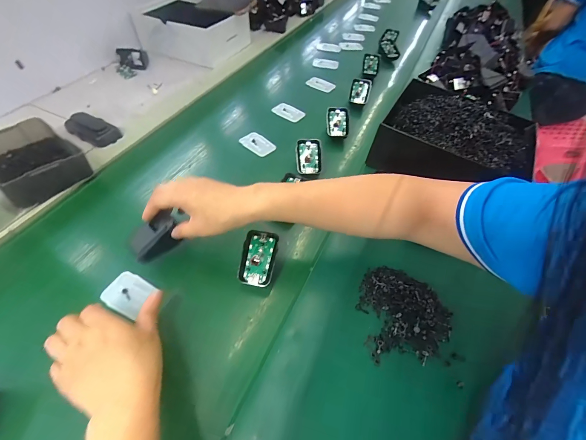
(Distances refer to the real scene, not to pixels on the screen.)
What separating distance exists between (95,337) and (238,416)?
0.158 m

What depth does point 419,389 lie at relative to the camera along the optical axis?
0.299 m

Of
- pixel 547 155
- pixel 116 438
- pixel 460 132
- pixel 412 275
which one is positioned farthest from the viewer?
pixel 547 155

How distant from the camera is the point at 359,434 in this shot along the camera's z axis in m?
0.275

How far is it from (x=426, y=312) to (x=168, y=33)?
81.0cm

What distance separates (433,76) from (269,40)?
0.481m

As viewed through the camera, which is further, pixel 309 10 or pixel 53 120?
pixel 309 10

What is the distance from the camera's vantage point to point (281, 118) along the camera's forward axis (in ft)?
2.007

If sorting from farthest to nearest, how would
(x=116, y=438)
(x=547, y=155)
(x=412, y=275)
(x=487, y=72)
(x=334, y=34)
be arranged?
(x=547, y=155) → (x=334, y=34) → (x=487, y=72) → (x=412, y=275) → (x=116, y=438)

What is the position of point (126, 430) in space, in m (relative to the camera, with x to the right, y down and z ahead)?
(-0.121, 0.153, 0.204)

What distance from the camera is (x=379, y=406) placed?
28.9 centimetres

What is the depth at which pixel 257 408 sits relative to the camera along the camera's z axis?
288 mm

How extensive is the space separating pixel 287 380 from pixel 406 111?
466mm

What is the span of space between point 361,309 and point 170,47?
77.2 centimetres

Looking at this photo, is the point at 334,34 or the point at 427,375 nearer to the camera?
the point at 427,375

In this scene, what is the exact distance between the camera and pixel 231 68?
756 millimetres

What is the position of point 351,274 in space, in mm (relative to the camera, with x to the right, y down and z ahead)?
(80, 74, 381)

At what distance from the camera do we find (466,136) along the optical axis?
1.515 ft

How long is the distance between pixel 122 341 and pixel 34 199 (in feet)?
1.043

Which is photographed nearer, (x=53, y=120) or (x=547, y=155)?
(x=53, y=120)

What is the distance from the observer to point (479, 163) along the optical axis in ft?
1.390

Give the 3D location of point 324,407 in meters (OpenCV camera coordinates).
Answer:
(0.032, 0.193, 0.288)

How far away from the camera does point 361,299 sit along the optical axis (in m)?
0.360
